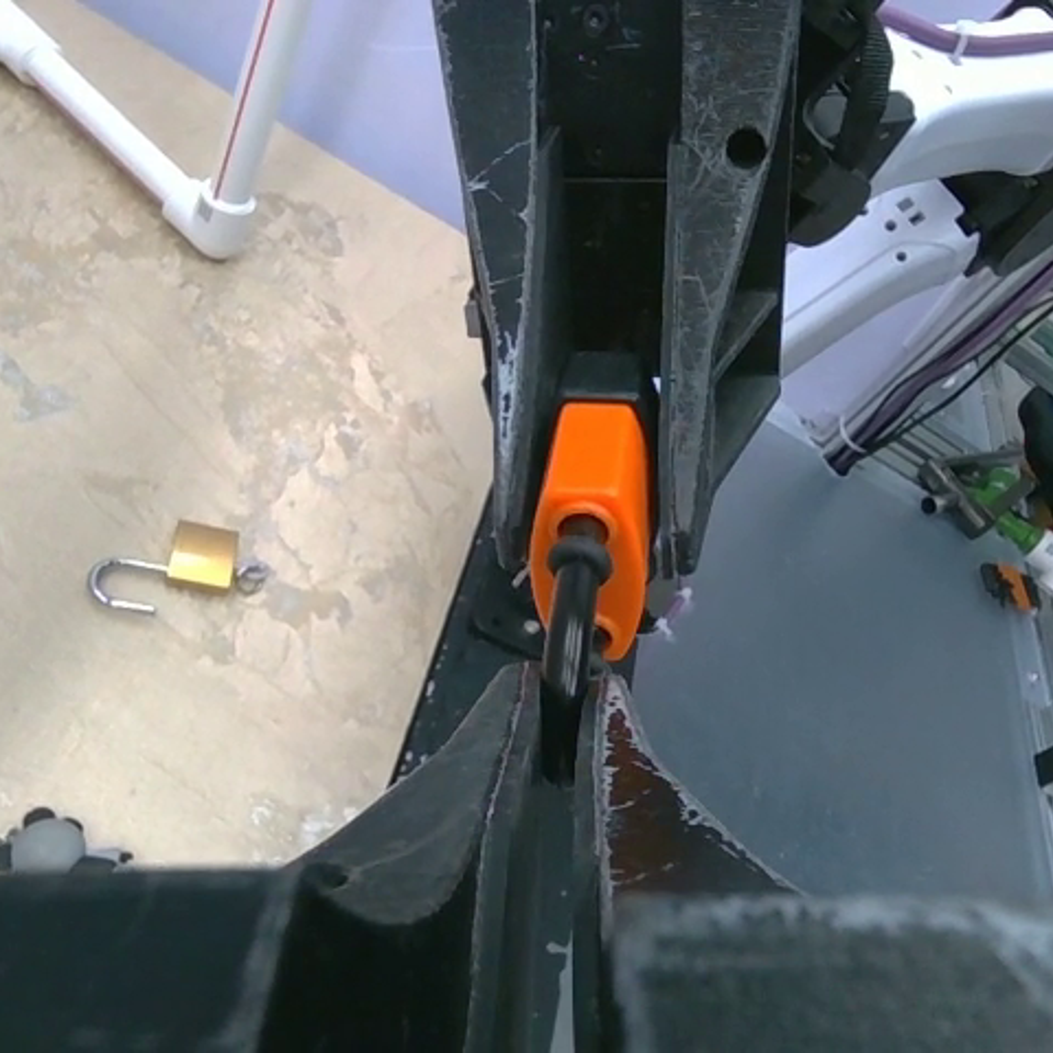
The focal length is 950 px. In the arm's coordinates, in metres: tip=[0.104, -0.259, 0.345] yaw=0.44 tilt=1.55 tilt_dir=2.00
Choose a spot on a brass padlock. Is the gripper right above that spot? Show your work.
Brass padlock: pixel (202, 564)
Going straight down, the gripper lands at: (564, 689)
Error right in the image: about -0.052 m
Error up in the image: about 0.228 m
Image right, in the arm's axes = (cos(yaw), sin(yaw)) = (cos(0.44), sin(0.44)) = (0.905, 0.426)
Image up, in the arm's axes = (-sin(yaw), cos(yaw)) = (-0.426, 0.905)
Move = error right * image right + error up * image up = -0.052 * (0.905, 0.426) + 0.228 * (-0.426, 0.905) = (-0.144, 0.184) m
Target = tip + move = (0.104, -0.259) + (-0.144, 0.184) = (-0.040, -0.075) m
Length of the move = sqrt((-0.144)^2 + 0.184^2) = 0.234 m
Lined up (within 0.02 m)? 0.234 >= 0.02, so no
